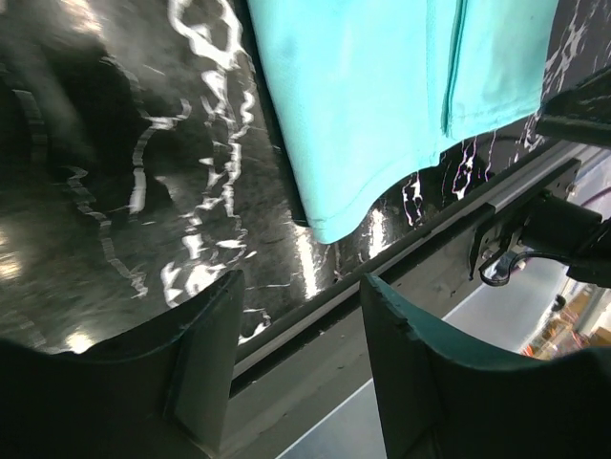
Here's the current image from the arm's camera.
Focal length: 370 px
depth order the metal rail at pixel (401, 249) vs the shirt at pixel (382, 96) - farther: the metal rail
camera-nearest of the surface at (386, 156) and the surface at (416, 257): the surface at (386, 156)
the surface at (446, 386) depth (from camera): 6.1 centimeters
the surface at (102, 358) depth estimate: 6.1 centimeters
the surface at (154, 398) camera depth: 6.3 centimeters
